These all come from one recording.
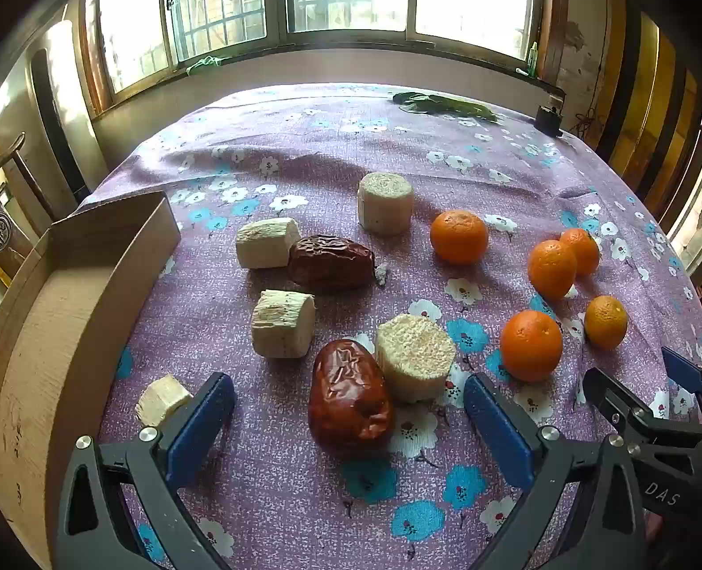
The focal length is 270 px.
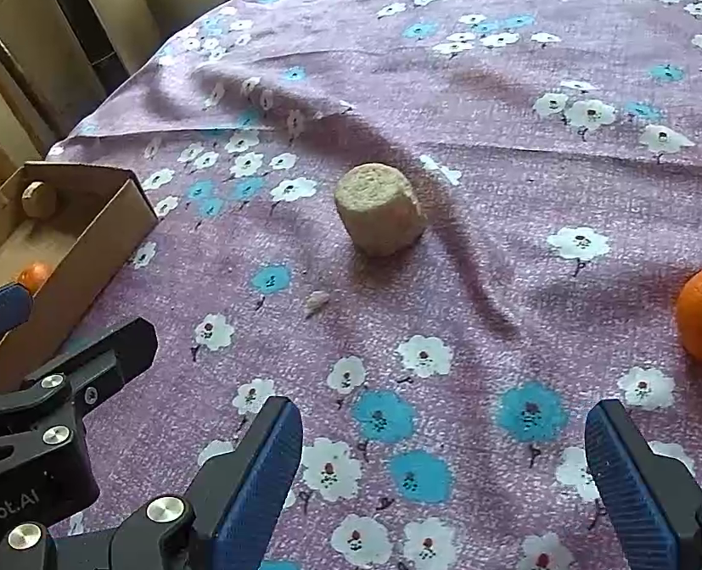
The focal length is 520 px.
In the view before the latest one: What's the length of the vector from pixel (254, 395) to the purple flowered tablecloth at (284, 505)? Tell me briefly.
Best guess: 0.050 metres.
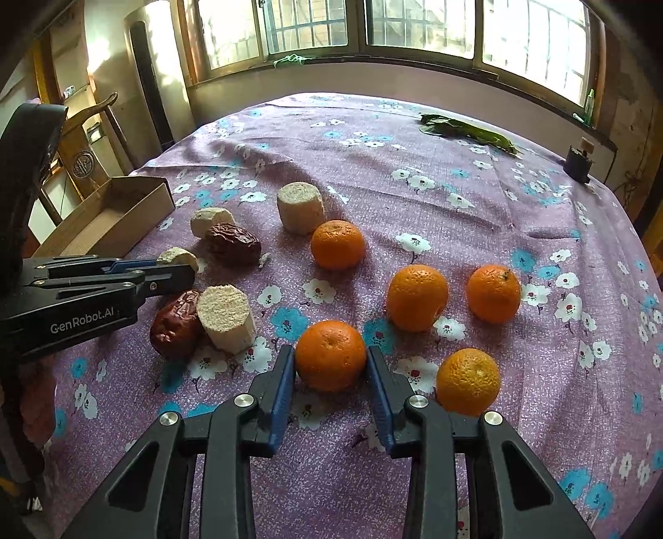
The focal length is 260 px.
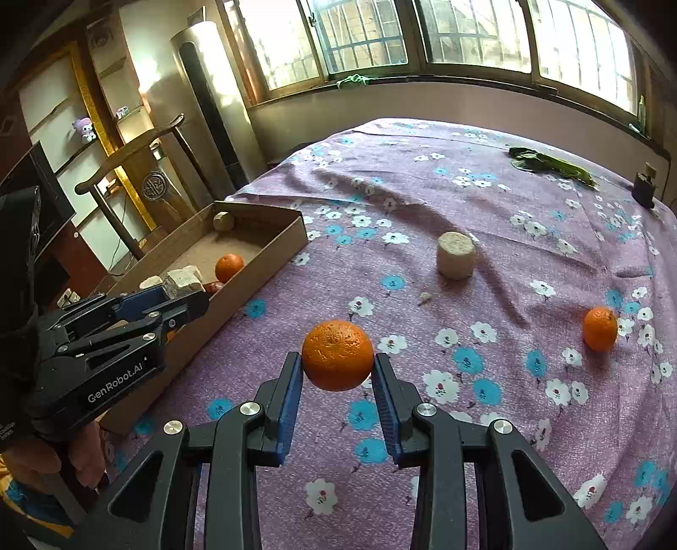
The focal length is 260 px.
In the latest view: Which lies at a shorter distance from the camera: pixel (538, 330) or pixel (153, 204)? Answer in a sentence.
I'd say pixel (538, 330).
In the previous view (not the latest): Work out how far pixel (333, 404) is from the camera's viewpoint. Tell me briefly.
0.116 metres.
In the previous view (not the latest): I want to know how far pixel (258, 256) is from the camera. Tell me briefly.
Estimated at 0.176 metres.
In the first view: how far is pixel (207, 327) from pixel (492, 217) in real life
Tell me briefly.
0.206 metres
